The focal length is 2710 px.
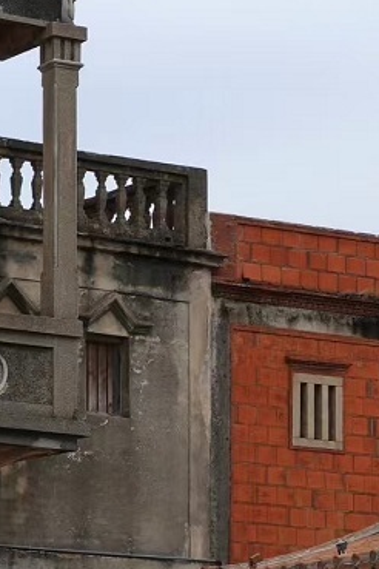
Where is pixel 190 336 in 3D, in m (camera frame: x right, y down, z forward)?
(0.01, 0.59, 30.60)

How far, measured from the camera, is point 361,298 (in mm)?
32203

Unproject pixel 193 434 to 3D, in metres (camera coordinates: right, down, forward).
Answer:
(0.04, 1.68, 30.42)

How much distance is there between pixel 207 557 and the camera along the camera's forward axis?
99.2ft

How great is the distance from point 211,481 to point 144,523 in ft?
3.64

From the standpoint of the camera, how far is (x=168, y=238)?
30568mm

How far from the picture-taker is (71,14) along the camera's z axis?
25.7 m

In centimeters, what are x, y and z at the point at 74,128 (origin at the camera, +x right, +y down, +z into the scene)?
(-107, -145, 2545)

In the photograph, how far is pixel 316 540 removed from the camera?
1232 inches

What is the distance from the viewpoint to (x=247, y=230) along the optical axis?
31.4m

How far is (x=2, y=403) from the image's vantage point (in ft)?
80.9

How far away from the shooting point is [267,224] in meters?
31.7

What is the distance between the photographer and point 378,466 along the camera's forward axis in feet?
106

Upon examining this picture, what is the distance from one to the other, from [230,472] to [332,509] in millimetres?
1569

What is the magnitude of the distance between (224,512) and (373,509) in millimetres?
2236

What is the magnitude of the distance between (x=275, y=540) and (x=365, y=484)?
5.37ft

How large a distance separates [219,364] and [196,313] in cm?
66

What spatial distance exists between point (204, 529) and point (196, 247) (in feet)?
10.4
